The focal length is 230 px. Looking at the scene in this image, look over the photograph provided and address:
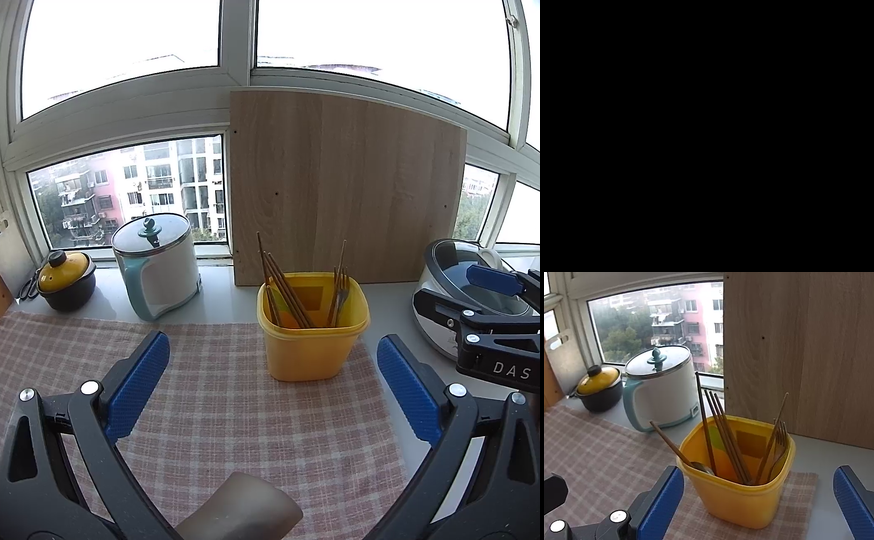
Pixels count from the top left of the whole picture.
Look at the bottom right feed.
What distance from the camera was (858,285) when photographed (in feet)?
0.976

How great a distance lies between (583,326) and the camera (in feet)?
2.673

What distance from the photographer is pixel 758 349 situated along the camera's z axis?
0.451 meters

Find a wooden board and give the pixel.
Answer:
(854, 344)

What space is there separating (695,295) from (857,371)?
1.462ft

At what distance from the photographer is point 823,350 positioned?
384mm

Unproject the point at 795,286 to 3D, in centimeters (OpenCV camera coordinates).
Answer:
(14.5, -21.7, 35.9)

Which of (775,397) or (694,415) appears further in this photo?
(694,415)

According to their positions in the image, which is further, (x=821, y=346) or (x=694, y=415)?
(x=694, y=415)

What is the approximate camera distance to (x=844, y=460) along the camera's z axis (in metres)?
0.405

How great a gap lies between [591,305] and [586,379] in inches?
13.90

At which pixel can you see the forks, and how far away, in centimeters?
(780,442), 30.6 centimeters

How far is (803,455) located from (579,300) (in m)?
0.937

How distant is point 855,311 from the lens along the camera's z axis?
321mm

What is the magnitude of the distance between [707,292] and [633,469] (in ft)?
1.516

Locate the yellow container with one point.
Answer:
(739,480)

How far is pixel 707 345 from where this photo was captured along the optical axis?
66.0cm

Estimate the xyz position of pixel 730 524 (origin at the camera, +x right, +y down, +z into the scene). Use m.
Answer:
(0.027, 0.193, 0.346)

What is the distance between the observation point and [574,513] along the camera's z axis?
39.3 centimetres

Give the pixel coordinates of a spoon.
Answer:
(700,467)

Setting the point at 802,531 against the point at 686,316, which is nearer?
the point at 802,531
